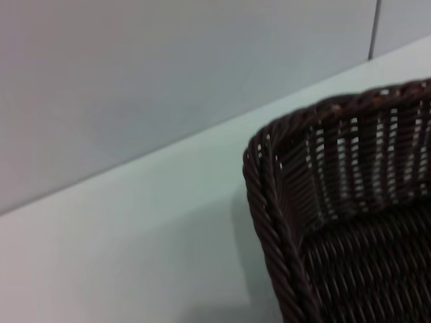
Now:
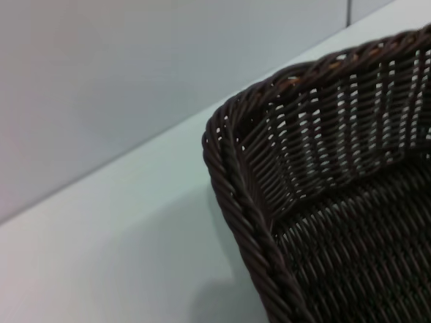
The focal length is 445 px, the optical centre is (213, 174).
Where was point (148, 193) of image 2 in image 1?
[161, 198]
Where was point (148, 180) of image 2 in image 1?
[161, 185]
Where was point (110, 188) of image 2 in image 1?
[124, 190]
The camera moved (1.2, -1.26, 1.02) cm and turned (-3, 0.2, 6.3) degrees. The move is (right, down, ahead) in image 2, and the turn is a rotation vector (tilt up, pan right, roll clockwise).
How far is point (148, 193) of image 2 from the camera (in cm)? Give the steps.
Same point in image 1: (161, 198)
Lens distortion: small
With the camera's turn undone = (161, 198) rotated by (3, -0.2, -6.3) degrees = (161, 180)
Parallax in x = 161 - 148 = 13 px
Pixels from centre = 161 - 213 = -52 px
Depth = (focal length * move right - pixels from centre * move ahead) / parallax = (445 * 1.2 - (-52) * 1.02) / 13 = (534 - (-53.04)) / 13 = 587.04 / 13 = 45.2 cm
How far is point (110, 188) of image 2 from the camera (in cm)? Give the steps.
Same point in image 1: (124, 190)
Lens distortion: small
With the camera's turn undone = (124, 190) rotated by (3, -0.2, -6.3) degrees = (123, 176)
Parallax in x = 123 - 110 = 13 px
Pixels from centre = 123 - 213 = -90 px
Depth = (focal length * move right - pixels from centre * move ahead) / parallax = (445 * 1.2 - (-90) * 1.02) / 13 = (534 - (-91.8)) / 13 = 625.8 / 13 = 48.1 cm
